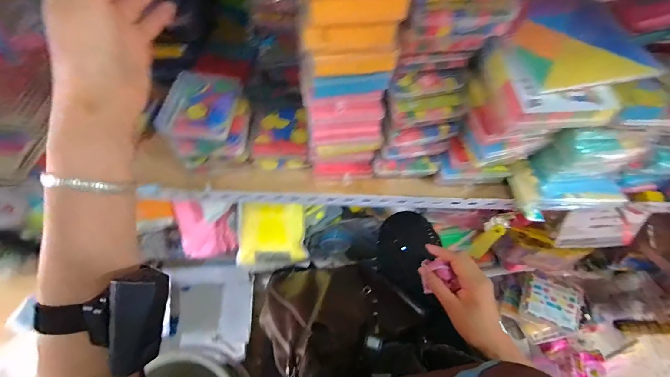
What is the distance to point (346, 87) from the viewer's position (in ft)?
1.12

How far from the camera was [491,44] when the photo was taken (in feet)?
1.03

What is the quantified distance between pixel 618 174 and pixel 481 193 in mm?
168

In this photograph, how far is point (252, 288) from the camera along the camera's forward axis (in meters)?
0.90

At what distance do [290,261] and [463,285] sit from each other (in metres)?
0.34

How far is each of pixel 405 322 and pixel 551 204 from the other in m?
0.27

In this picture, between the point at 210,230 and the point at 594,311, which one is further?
the point at 594,311

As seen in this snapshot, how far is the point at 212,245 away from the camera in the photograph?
72.5 centimetres

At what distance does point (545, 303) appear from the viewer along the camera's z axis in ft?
2.44

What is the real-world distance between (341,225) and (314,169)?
0.776ft

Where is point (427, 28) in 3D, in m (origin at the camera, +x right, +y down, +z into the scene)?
(0.082, -0.142, 0.280)

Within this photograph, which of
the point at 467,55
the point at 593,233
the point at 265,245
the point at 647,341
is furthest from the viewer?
the point at 647,341

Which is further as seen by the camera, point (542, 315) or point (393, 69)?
point (542, 315)

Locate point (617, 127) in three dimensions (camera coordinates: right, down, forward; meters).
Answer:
(0.288, -0.062, 0.323)

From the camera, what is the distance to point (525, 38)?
348 mm

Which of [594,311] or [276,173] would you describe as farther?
[594,311]

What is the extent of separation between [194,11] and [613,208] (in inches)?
25.69

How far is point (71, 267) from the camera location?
228 mm

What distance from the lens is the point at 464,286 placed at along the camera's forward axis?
41.9 cm

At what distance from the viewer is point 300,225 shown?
62.6cm

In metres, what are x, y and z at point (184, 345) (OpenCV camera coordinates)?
(-0.388, 0.403, 0.815)

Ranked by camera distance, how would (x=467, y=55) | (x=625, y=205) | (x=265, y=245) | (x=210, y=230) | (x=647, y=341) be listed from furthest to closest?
(x=647, y=341), (x=210, y=230), (x=265, y=245), (x=625, y=205), (x=467, y=55)

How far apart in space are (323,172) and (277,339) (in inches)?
10.05
